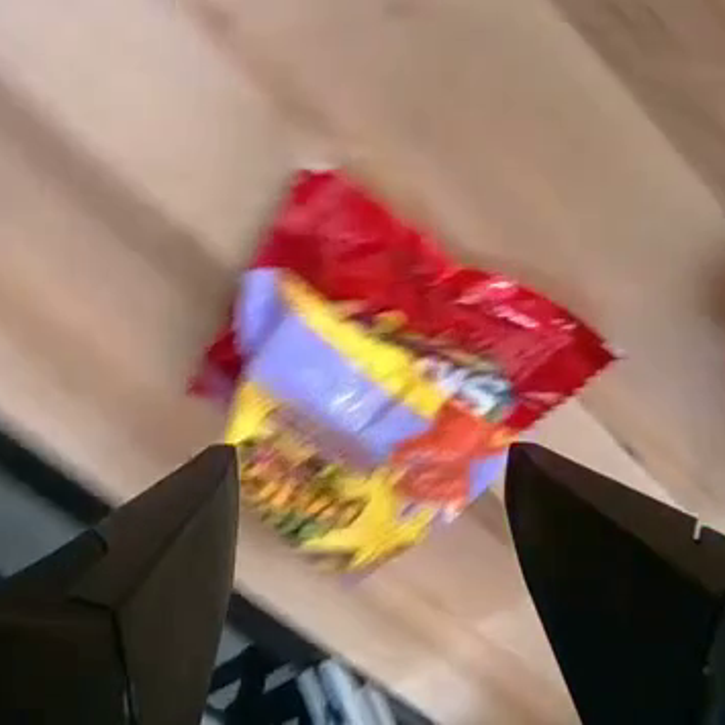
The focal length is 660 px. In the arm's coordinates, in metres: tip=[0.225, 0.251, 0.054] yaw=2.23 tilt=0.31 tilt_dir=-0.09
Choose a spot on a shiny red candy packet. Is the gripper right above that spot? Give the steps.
Shiny red candy packet: pixel (513, 354)
Where the gripper would land: (409, 340)
Error right in the picture ≈ 0.023 m
Error up in the picture ≈ -0.006 m
Picture right, in the arm's axes = (cos(yaw), sin(yaw)) = (cos(2.23), sin(2.23)) = (-0.612, 0.790)
Picture up, in the arm's axes = (-sin(yaw), cos(yaw)) = (-0.790, -0.612)
Move = error right × picture right + error up × picture up = 0.023 × (-0.612, 0.790) + (-0.006) × (-0.790, -0.612) = (-0.009, 0.022) m
Goal = tip + move = (0.225, 0.251) + (-0.009, 0.022) = (0.216, 0.273) m
Length of the move = √((-0.009)² + 0.022²) = 0.024 m
Lined up (within 0.02 m)? 0.024 ≥ 0.02, so no
